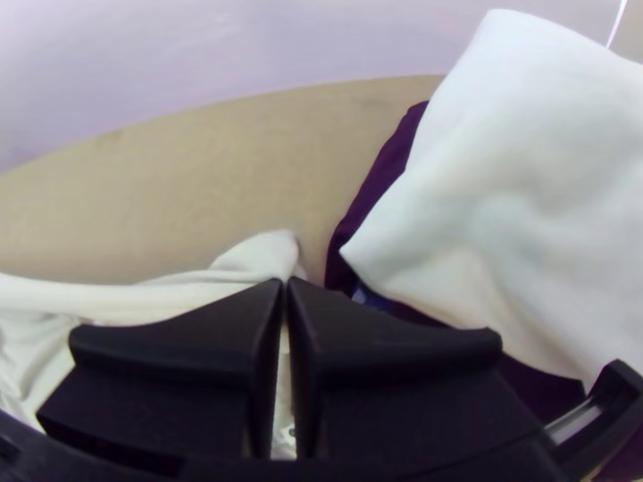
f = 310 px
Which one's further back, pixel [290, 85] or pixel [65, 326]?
Probably pixel [290, 85].

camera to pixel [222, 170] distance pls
Depth: 257 millimetres.

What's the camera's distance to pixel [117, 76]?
333 millimetres, roughly.

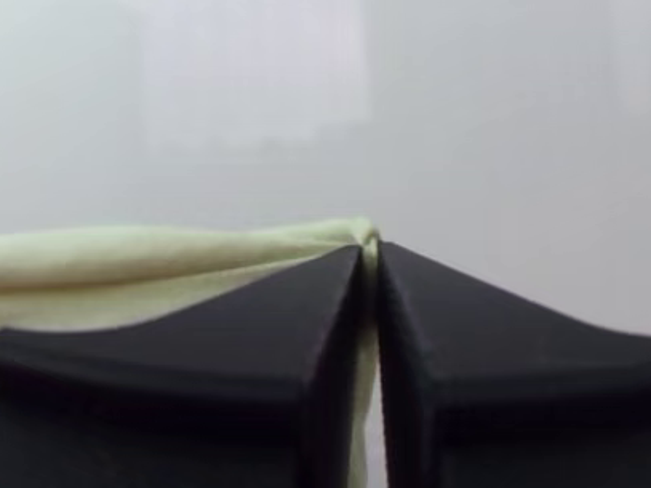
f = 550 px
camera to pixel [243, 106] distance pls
Depth: 409 millimetres.

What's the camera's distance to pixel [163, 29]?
408 millimetres, roughly.

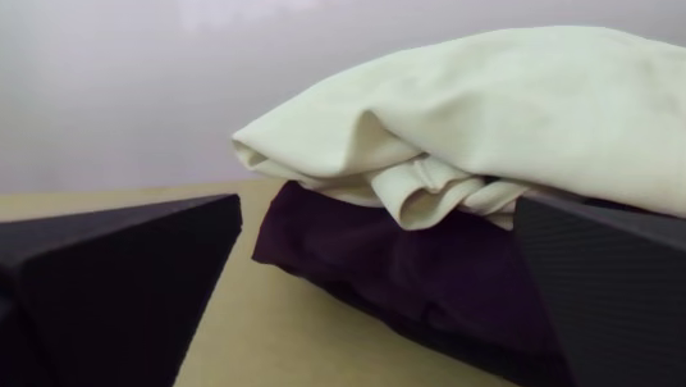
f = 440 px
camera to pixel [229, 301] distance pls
Depth: 344 millimetres.

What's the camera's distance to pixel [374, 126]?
223 millimetres, roughly.

